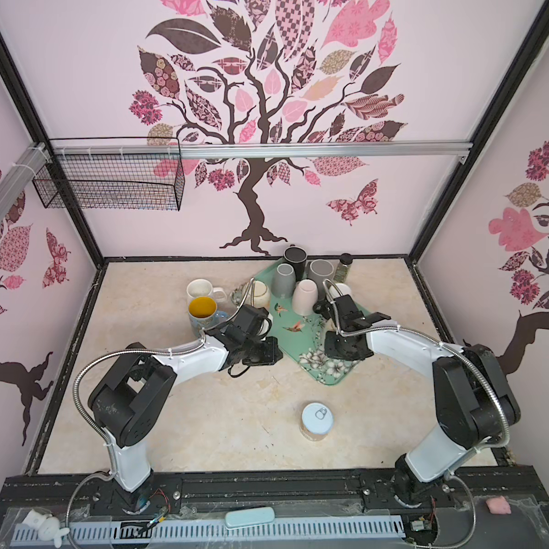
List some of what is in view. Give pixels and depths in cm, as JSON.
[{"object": "black base rail", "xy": [375, 492], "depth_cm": 75.1}, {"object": "spice jar black lid", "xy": [341, 274], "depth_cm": 112.6}, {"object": "black mug", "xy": [295, 255], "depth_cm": 111.1}, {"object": "black wire basket", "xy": [94, 166], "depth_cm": 95.0}]
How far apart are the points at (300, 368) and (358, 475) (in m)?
0.291
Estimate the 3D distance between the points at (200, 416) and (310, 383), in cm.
31.4
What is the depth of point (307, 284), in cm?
102.9
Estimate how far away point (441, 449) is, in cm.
56.3
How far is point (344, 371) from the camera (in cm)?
94.7
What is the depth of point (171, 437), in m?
0.839
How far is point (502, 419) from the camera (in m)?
0.423
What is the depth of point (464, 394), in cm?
47.2
